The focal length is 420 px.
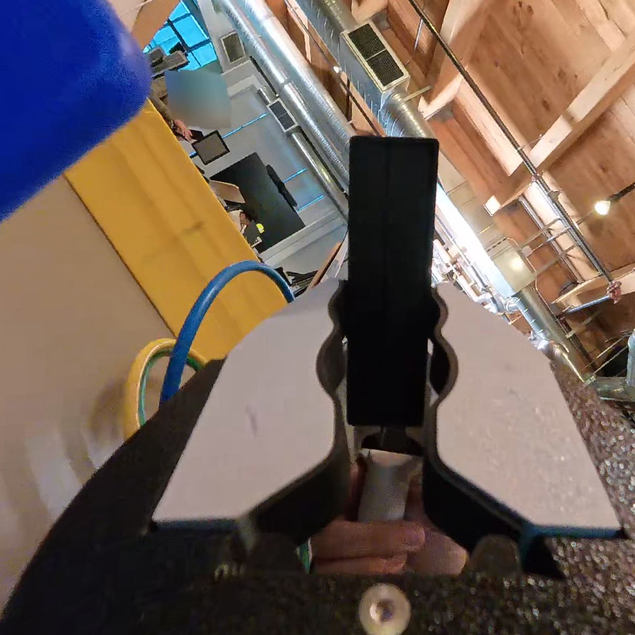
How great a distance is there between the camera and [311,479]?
6.9 cm

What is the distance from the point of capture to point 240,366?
95 mm

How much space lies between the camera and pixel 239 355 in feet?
0.32

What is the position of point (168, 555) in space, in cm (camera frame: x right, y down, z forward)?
(-1.9, 3.3, 6.2)

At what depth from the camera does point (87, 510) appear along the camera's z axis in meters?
0.07

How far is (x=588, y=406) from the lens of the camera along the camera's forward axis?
2.90 inches

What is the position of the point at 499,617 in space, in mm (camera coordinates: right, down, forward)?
(21, 34, 45)

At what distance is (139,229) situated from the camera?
0.42 m

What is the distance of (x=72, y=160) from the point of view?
47 millimetres

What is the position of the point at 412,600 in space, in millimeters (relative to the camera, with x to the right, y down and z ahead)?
(12, 34, 49)

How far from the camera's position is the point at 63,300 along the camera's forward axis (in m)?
0.27

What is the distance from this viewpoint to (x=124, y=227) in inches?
16.73
